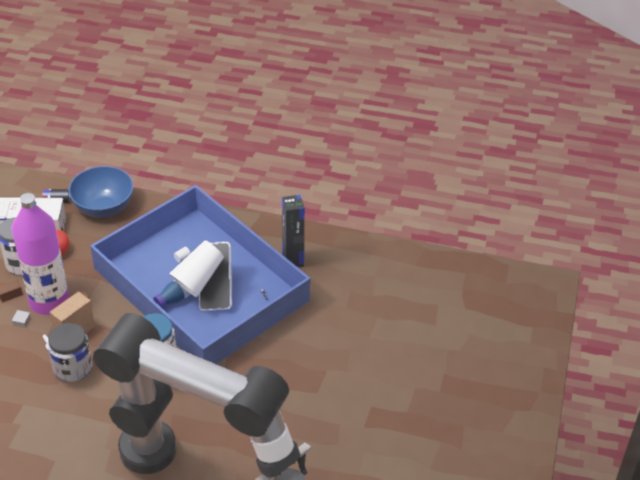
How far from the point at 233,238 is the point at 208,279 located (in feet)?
0.716

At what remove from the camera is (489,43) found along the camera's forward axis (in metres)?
4.804

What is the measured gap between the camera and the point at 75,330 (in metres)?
2.482

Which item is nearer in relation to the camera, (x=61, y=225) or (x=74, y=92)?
(x=61, y=225)

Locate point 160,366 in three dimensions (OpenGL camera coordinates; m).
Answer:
(-0.283, -0.225, -2.140)

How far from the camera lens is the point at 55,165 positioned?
167.42 inches

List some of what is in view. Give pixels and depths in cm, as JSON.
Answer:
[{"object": "jar", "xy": [69, 352], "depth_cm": 244.9}]

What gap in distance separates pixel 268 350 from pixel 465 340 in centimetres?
42.7

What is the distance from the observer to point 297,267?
2756mm

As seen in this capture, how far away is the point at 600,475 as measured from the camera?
3.383m

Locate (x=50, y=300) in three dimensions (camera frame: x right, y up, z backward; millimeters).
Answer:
(-585, -131, -2615)

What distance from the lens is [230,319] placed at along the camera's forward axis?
2.641 meters

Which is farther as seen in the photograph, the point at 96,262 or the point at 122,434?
the point at 96,262

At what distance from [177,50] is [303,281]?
7.640ft

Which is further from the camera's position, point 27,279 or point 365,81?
point 365,81

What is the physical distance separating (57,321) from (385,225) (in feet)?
5.683

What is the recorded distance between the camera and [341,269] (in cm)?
275.6

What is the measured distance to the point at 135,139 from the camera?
4.358 meters
